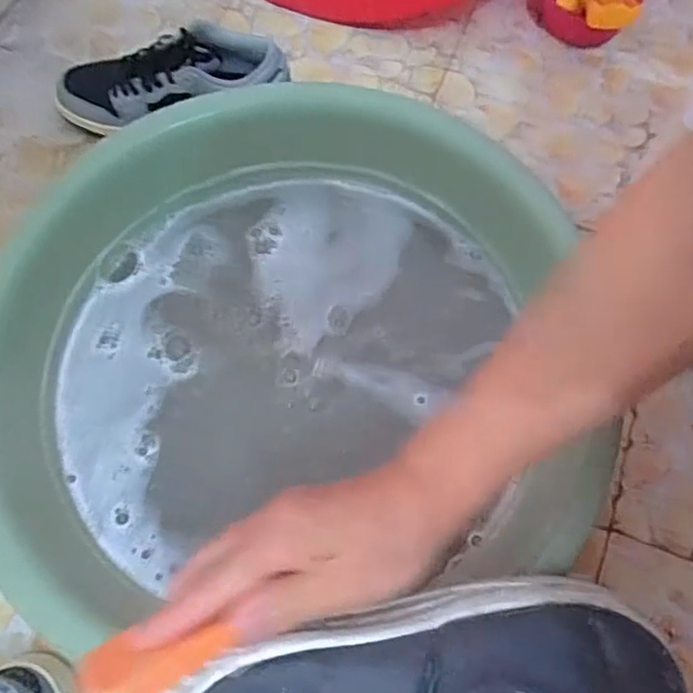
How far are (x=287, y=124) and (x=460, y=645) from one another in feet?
1.343

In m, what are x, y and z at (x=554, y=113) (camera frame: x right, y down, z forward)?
(0.243, -0.272, 0.705)

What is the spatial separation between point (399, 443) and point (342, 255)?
174 mm

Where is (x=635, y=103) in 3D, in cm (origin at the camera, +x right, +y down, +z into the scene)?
(33.7, -28.3, 70.2)

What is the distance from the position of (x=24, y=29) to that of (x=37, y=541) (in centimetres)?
62.8

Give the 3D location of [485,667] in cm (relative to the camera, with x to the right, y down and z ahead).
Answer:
(6.5, 15.0, 28.1)

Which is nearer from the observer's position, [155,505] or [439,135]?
[155,505]

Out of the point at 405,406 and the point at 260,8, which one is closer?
the point at 405,406

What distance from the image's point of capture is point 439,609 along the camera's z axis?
306mm

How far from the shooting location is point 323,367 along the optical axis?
19.26 inches

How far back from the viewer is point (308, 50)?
72.4 centimetres

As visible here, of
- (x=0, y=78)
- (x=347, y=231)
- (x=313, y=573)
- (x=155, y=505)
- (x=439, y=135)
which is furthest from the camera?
(x=0, y=78)

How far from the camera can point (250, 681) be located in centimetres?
28.1

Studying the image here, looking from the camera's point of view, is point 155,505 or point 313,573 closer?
point 313,573

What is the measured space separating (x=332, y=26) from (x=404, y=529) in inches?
25.76

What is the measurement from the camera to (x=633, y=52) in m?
0.731

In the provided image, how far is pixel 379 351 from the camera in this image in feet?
1.631

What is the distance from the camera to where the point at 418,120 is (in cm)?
49.7

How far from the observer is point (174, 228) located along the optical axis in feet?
1.755

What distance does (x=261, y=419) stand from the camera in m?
0.473

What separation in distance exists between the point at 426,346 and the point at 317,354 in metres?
0.090

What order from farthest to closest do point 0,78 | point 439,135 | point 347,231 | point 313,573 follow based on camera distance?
point 0,78 > point 347,231 > point 439,135 > point 313,573

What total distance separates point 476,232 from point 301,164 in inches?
6.62
